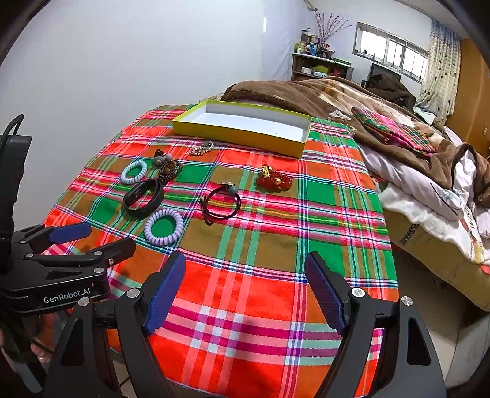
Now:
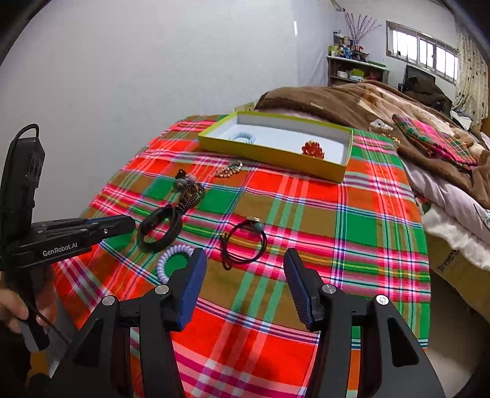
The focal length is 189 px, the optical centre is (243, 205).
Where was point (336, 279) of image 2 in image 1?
[303, 228]
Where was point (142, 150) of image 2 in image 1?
[117, 136]
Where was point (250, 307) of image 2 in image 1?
[233, 254]
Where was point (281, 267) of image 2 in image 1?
[255, 221]
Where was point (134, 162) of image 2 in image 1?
[110, 147]
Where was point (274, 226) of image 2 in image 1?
[245, 190]
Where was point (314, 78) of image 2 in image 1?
[278, 73]
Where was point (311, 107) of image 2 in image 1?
[273, 98]
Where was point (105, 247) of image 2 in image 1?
[89, 222]
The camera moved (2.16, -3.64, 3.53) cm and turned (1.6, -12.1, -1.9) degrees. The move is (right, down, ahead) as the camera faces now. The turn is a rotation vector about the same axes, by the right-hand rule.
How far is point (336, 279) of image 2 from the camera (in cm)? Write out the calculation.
Match in image 1: (303, 228)
Lens distortion: too large to triangulate
Depth by eye ≈ 16.0 cm
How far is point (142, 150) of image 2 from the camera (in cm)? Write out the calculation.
Match in image 1: (117, 136)
Lens distortion: too large to triangulate
Depth by eye ≈ 42.1 cm
